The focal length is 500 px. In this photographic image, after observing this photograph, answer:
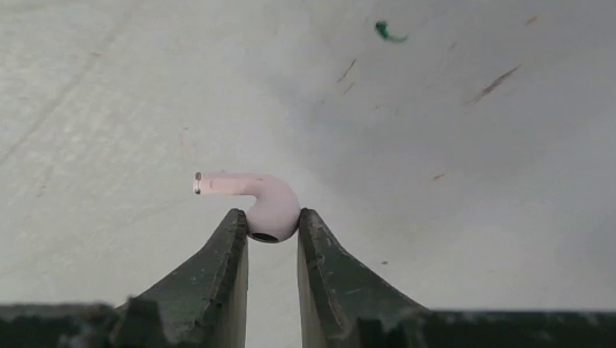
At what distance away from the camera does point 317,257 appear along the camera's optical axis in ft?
0.334

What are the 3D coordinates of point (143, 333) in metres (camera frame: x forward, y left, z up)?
(0.041, 0.014, -0.013)

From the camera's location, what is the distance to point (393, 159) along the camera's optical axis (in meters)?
0.192

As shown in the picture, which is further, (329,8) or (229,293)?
(329,8)

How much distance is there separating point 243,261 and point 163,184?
0.083m

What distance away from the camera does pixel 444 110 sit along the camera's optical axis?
186 millimetres

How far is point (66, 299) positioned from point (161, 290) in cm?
13.5

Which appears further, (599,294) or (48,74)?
(599,294)

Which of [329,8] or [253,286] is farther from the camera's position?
[253,286]

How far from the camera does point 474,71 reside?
0.594 ft

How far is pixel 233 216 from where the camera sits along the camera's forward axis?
0.435 feet

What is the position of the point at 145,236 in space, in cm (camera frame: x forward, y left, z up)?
(18.9, 6.3, -2.4)

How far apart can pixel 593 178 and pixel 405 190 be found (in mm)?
82

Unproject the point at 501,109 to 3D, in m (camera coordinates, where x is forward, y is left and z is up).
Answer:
(0.190, -0.072, 0.024)

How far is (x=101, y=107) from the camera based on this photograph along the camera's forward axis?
0.163 meters

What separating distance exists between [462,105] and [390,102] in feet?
0.092

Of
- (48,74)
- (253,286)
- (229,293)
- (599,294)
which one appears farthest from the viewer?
(599,294)

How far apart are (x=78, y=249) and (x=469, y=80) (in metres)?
0.160

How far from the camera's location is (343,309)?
0.077 m

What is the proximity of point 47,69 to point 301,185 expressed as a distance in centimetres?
9.8

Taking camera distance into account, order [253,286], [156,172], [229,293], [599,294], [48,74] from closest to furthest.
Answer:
[229,293]
[48,74]
[156,172]
[253,286]
[599,294]

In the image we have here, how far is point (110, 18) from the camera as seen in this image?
0.493 ft

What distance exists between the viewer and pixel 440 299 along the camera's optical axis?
232 millimetres
